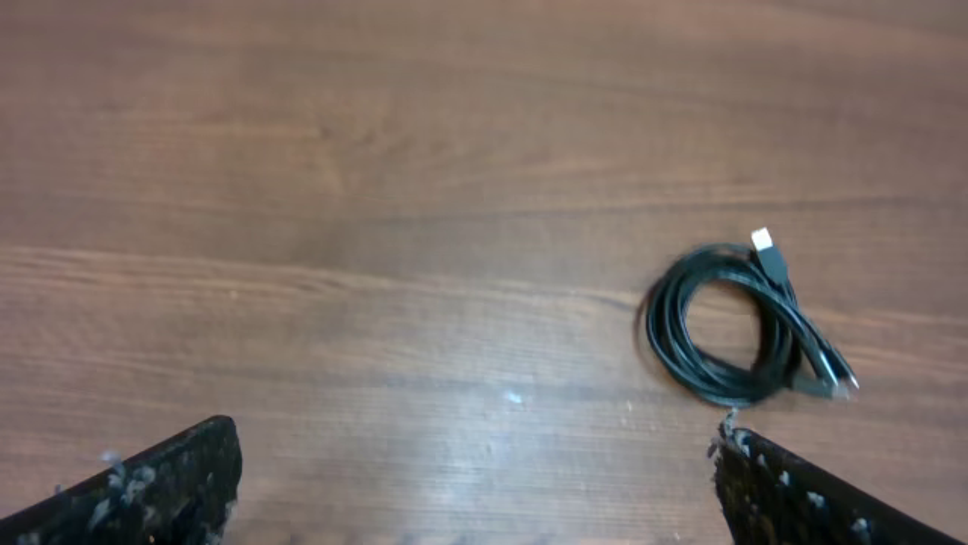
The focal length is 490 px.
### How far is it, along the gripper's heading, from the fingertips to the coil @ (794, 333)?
Approx. 8.8 inches.

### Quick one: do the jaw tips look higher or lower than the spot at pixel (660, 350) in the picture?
Lower.

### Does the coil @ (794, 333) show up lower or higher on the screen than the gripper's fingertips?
Higher.

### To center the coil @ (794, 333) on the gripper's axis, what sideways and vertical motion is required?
8.7 inches to the right / 4.7 inches down.

